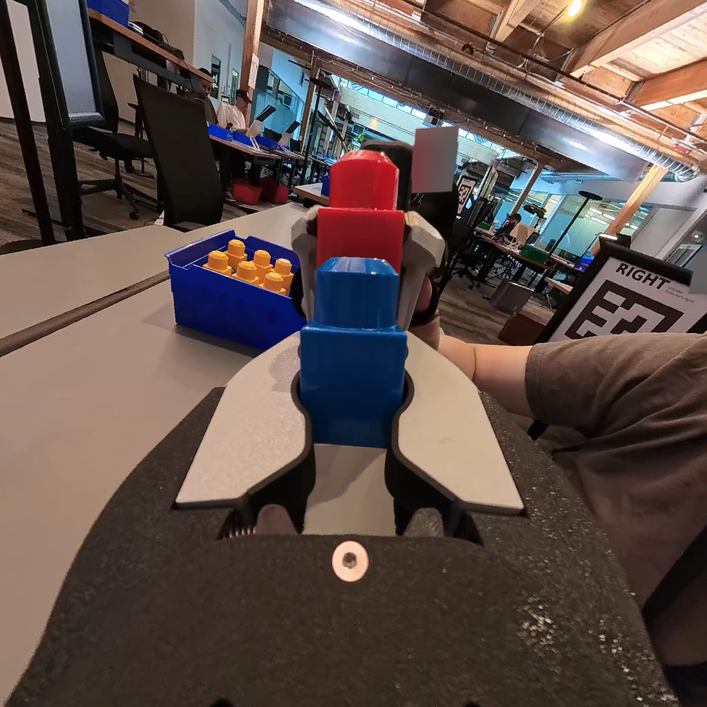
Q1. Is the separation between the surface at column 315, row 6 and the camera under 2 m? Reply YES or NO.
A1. NO

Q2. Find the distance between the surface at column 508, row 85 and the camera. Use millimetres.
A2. Around 4399 mm

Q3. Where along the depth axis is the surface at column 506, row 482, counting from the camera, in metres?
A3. Around 0.067 m

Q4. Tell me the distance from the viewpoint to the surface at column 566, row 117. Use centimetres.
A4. Around 455.1 cm

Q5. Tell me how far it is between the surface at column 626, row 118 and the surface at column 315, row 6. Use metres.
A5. Around 4.776 m

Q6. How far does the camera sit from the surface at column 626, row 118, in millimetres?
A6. Around 4376 mm

